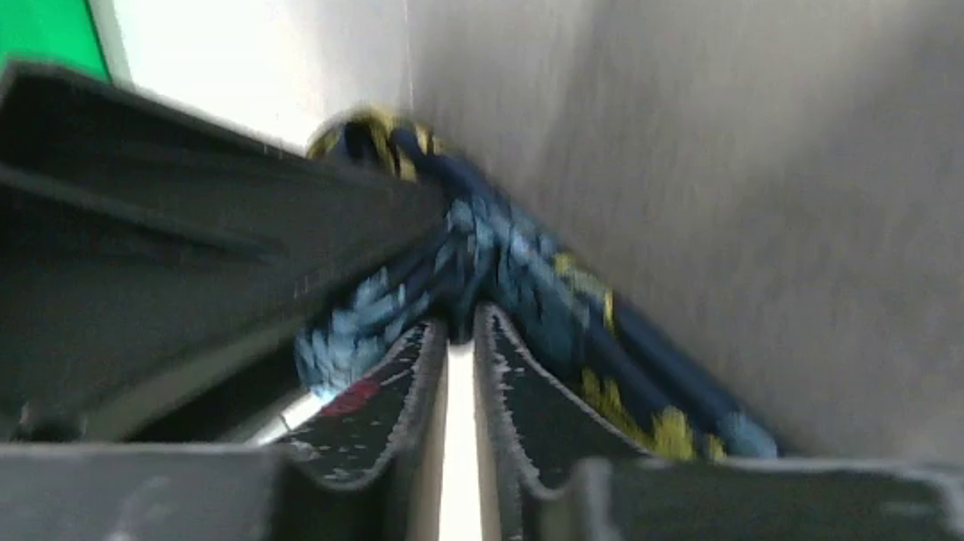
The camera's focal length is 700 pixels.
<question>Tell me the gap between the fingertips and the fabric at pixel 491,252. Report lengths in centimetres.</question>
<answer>About 2.3 centimeters from the fabric at pixel 491,252.</answer>
